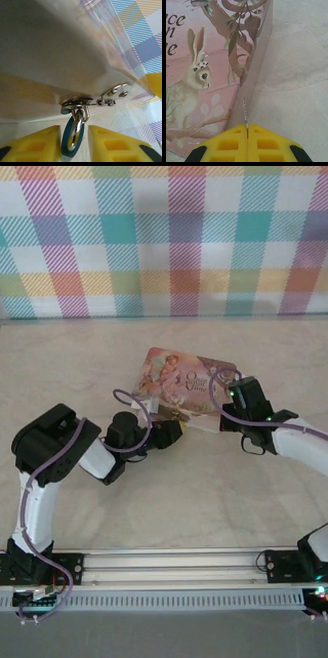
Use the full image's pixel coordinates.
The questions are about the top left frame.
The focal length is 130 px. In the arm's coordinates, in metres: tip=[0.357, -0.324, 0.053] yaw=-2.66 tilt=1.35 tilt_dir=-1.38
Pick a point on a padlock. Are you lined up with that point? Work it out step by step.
Padlock: at (65, 143)
Going straight down, the gripper lands at: (42, 141)
Offset right in the image ≈ -0.012 m (measured parallel to the ground, though from here the point appears right of the landing spot)
Offset up in the image ≈ -0.012 m
Image right, in the arm's axes = (cos(yaw), sin(yaw)) = (cos(-2.66), sin(-2.66)) = (-0.886, -0.463)
Image up, in the arm's axes = (-sin(yaw), cos(yaw)) = (0.463, -0.886)
Move = offset right × image right + offset up × image up = -0.012 × (-0.886, -0.463) + (-0.012) × (0.463, -0.886) = (0.005, 0.016) m
Goal = tip + move = (0.357, -0.324) + (0.005, 0.016) = (0.362, -0.308) m
Distance to move = √(0.005² + 0.016²) = 0.017 m
Lined up (within 0.02 m)? 0.017 < 0.02, so yes
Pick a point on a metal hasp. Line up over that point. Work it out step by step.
Metal hasp: at (75, 100)
Going straight down, the gripper lands at: (42, 141)
Offset right in the image ≈ -0.018 m (measured parallel to the ground, though from here the point appears right of the landing spot)
Offset up in the image ≈ 0.009 m
Image right, in the arm's axes = (cos(yaw), sin(yaw)) = (cos(-2.66), sin(-2.66)) = (-0.886, -0.463)
Image up, in the arm's axes = (-sin(yaw), cos(yaw)) = (0.463, -0.886)
Move = offset right × image right + offset up × image up = -0.018 × (-0.886, -0.463) + 0.009 × (0.463, -0.886) = (0.020, 0.000) m
Goal = tip + move = (0.357, -0.324) + (0.020, 0.000) = (0.377, -0.324) m
Distance to move = √(0.020² + 0.000²) = 0.02000 m
Already lined up (within 0.02 m)? 0.02000 ≥ 0.02, so no
